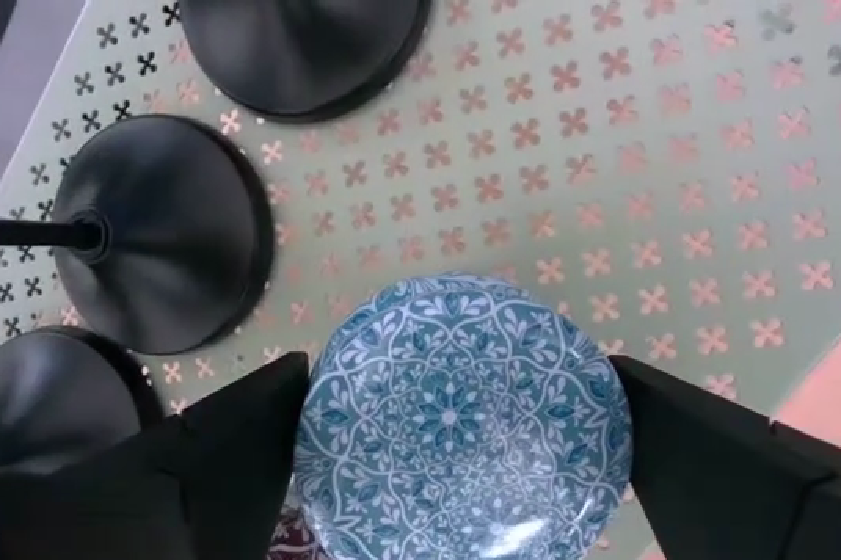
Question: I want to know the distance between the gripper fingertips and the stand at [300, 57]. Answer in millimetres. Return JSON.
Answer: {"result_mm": 86}

